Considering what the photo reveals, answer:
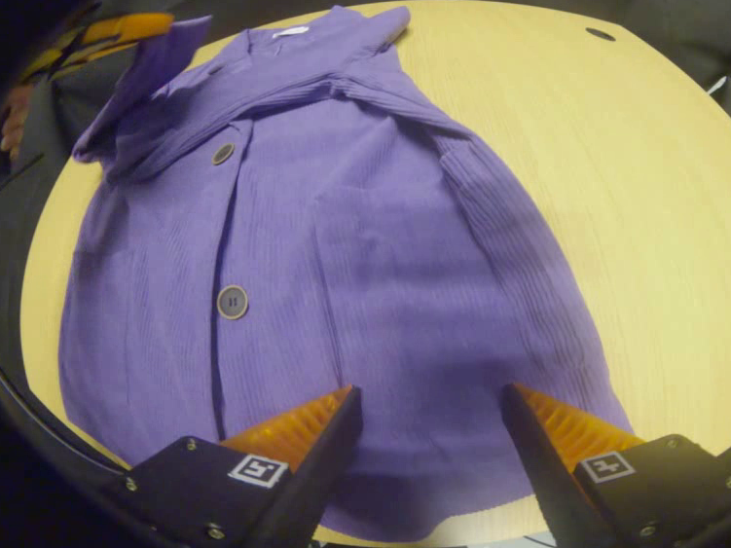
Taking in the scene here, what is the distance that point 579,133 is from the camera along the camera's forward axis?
0.563ft

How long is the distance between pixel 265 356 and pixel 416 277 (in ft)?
0.307

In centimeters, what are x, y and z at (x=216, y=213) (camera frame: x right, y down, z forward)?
(-10.0, -4.2, 18.5)

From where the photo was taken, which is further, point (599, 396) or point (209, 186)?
point (209, 186)

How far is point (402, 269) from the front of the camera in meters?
0.157

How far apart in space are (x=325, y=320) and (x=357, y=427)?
6.2cm

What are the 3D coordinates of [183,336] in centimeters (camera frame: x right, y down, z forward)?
(-11.4, 4.3, 16.5)

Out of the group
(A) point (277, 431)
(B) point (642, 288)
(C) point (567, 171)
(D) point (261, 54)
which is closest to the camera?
(A) point (277, 431)

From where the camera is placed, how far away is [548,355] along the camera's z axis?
0.412 ft

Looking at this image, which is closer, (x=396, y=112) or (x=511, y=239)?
(x=511, y=239)

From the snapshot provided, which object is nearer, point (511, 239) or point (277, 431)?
point (277, 431)

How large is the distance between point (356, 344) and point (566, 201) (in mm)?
154

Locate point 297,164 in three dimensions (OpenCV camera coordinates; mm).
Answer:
(-49, -81, 194)

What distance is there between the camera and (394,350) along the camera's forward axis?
0.472 feet

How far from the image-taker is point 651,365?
0.368 feet

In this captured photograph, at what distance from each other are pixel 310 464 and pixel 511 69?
0.355 metres

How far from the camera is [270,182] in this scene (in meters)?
0.192

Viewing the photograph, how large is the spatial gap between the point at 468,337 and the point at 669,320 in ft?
0.428

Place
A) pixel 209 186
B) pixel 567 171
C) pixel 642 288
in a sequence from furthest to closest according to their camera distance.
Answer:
pixel 209 186, pixel 567 171, pixel 642 288

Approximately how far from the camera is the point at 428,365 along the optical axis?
0.138 metres

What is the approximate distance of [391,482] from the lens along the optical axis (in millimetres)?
121

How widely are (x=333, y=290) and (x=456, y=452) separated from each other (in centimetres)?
11.0

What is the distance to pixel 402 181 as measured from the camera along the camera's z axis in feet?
0.578
